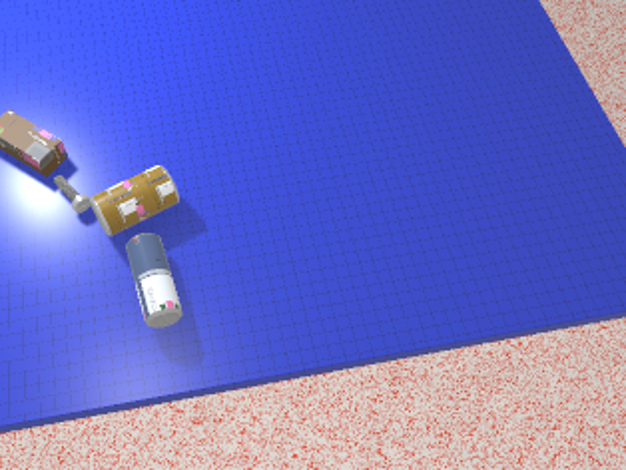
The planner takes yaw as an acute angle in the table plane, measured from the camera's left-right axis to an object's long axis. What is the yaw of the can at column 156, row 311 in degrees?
70
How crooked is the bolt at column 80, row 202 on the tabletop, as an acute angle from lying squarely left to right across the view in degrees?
44
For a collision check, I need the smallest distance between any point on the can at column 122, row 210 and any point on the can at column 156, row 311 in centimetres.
2.9
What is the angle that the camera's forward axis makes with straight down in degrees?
31
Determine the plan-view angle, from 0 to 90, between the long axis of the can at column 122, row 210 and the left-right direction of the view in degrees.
34
